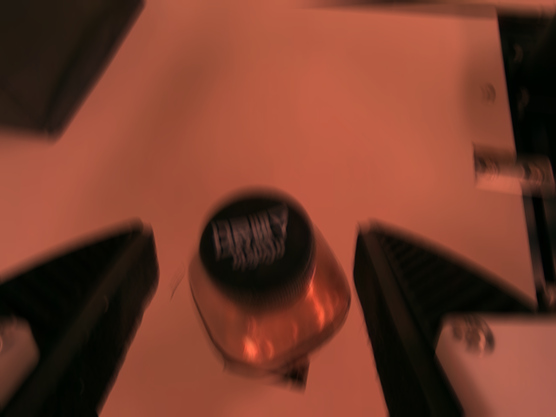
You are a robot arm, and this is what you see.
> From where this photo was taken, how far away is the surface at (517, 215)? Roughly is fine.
about 30 centimetres
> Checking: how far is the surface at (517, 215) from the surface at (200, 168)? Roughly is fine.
about 29 centimetres
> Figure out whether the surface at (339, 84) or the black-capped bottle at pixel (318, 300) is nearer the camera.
the black-capped bottle at pixel (318, 300)
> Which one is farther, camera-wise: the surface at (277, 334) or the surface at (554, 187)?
the surface at (554, 187)
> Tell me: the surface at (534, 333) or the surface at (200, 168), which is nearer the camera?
the surface at (534, 333)
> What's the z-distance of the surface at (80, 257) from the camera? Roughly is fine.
about 10 centimetres
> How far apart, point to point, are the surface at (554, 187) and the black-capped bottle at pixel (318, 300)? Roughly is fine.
about 30 centimetres
